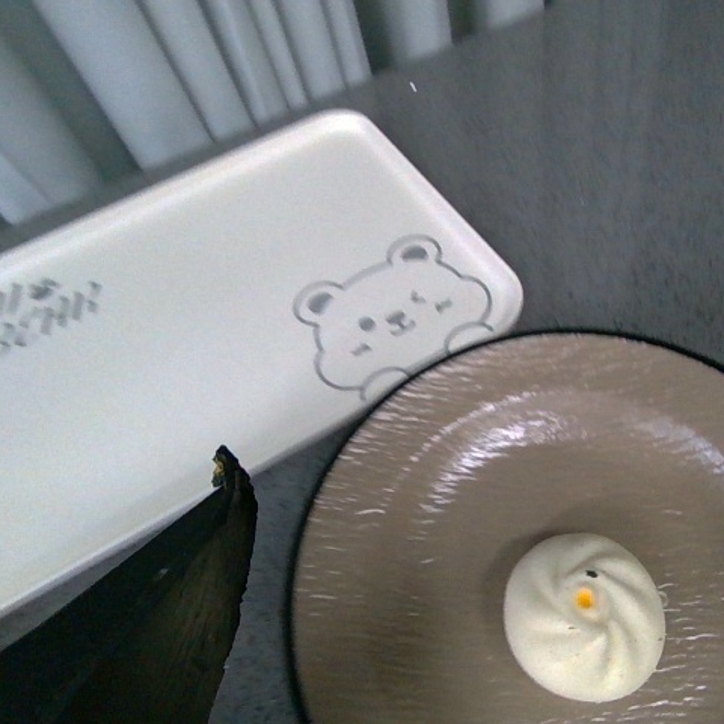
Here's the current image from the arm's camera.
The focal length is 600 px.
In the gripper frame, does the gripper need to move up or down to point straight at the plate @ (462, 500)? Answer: Down.
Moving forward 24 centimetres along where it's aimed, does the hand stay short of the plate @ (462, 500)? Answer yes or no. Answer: No.
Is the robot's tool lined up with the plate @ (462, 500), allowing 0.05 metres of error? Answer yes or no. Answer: No.
